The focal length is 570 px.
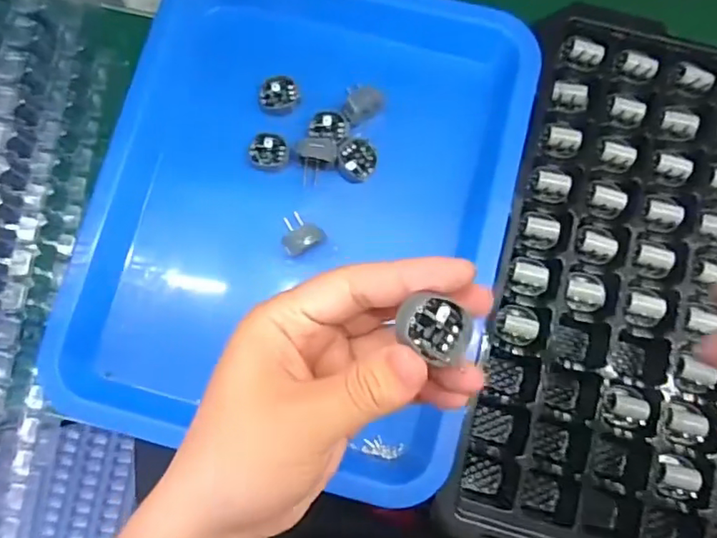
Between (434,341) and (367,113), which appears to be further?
(367,113)

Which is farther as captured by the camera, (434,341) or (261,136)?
(261,136)

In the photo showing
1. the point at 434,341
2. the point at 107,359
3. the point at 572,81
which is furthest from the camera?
the point at 572,81

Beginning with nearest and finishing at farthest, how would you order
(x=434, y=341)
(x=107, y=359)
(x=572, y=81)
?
1. (x=434, y=341)
2. (x=107, y=359)
3. (x=572, y=81)

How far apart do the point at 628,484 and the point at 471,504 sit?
9.7cm

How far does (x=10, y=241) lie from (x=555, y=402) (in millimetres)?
352

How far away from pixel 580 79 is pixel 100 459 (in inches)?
15.97

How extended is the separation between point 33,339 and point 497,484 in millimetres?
309

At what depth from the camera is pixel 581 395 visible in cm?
38.5

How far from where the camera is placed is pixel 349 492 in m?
0.339

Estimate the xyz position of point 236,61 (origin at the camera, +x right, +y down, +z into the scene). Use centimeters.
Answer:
(-8.8, -14.9, 40.3)

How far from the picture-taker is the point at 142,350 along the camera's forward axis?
373 millimetres

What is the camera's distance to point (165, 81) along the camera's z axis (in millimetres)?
386

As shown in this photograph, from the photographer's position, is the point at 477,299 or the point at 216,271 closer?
the point at 477,299

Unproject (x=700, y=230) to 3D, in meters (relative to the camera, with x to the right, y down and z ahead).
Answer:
(0.222, -0.025, 0.383)

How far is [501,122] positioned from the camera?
15.05 inches

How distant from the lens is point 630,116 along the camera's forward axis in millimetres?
387

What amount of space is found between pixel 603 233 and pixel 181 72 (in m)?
0.309

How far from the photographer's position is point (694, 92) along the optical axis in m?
0.409

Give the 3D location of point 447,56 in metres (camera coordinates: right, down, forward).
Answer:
(0.064, -0.155, 0.418)

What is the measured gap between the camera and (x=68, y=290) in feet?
1.156

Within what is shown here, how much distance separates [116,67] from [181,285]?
165 mm

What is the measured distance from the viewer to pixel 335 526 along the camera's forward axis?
1.426 feet
